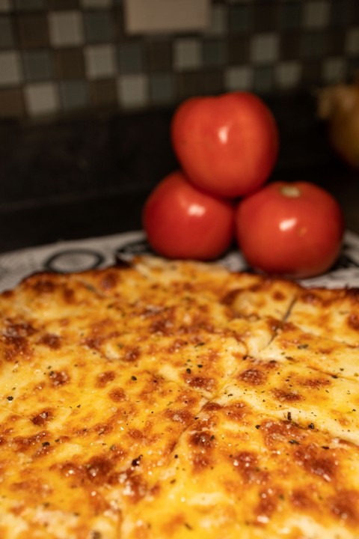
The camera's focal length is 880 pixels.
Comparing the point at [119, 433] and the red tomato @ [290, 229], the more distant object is the red tomato @ [290, 229].
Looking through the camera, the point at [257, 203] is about 0.633 meters away.
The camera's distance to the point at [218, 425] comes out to 0.476 meters.
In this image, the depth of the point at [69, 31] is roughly 0.715 meters.
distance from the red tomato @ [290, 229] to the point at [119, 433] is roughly 0.213 meters
